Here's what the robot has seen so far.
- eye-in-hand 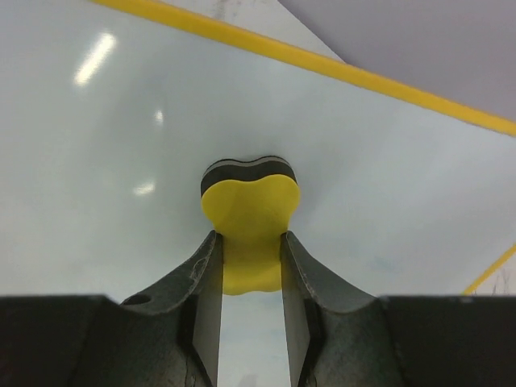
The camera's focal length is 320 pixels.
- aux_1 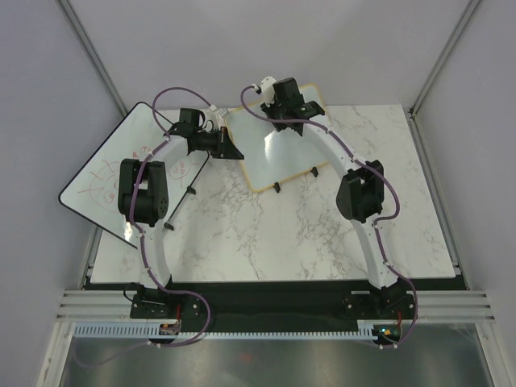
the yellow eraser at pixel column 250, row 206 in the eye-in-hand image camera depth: 13cm
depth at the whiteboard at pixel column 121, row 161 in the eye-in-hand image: 15cm
